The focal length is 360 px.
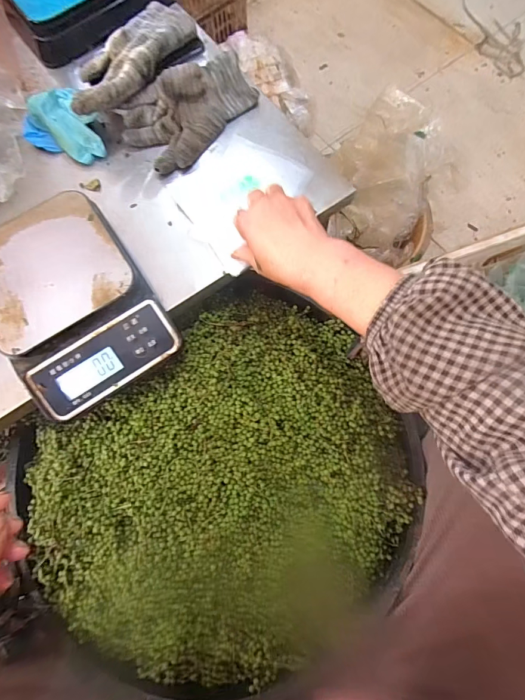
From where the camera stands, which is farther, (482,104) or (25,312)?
(482,104)

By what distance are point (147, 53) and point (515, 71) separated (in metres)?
1.280

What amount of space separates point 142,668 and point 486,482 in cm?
37.2

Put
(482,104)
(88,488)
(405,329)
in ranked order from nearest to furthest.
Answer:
(405,329) < (88,488) < (482,104)

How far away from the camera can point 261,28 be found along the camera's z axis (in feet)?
3.913

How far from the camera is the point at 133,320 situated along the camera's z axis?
1.191ft

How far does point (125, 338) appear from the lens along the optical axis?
362mm

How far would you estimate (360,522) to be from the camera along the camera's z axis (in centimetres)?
36.1

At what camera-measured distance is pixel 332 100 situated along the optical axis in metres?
1.095

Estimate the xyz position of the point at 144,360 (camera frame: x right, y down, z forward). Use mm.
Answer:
(-122, 11, 369)

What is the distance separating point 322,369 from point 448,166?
0.675 meters

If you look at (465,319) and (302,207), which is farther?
(302,207)

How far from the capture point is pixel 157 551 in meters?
0.345

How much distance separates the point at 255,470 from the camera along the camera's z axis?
1.192ft

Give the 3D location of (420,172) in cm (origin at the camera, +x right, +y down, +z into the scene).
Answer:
(27.1, -30.6, 61.8)

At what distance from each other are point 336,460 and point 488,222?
34.53 inches

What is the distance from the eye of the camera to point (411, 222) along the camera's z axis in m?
0.748

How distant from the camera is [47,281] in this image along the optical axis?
0.357 meters

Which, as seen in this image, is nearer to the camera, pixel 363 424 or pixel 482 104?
pixel 363 424

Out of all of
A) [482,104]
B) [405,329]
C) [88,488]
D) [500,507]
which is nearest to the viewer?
[500,507]

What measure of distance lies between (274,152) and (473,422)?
15.35 inches

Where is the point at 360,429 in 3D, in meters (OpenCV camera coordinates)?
(0.104, 0.084, 0.380)

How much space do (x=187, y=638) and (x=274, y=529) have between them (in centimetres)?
12.9
